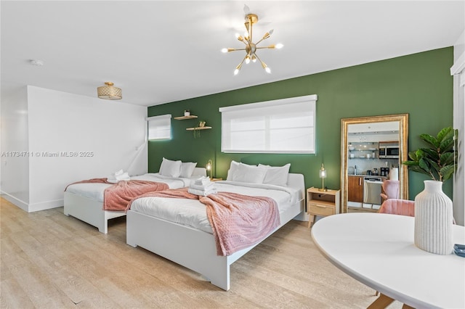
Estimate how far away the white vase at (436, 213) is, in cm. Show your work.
Endpoints: (433, 180), (433, 253)
Physical size: about 32.7 cm
Size in pixels = 253 - 180 = 73 px
Focal length: about 220 px
Distance from the camera = focal length * physical size / size in pixels = 220 * 32.7 / 73 = 98.5 cm
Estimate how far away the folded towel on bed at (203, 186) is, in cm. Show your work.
Endpoints: (188, 188), (214, 185)
Physical size: about 34.5 cm
Size in pixels = sqrt((214 - 188)^2 + (188 - 185)^2) = 26 px
Distance from the camera = focal length * physical size / size in pixels = 220 * 34.5 / 26 = 291.9 cm
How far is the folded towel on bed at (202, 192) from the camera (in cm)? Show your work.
Endpoints: (187, 191), (217, 191)
Physical size: about 38.9 cm
Size in pixels = 217 - 187 = 30 px
Distance from the camera = focal length * physical size / size in pixels = 220 * 38.9 / 30 = 285.3 cm
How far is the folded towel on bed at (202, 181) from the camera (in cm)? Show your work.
Endpoints: (193, 182), (210, 180)
Physical size: about 23.3 cm
Size in pixels = sqrt((210 - 193)^2 + (182 - 180)^2) = 17 px
Distance from the camera = focal length * physical size / size in pixels = 220 * 23.3 / 17 = 301.5 cm
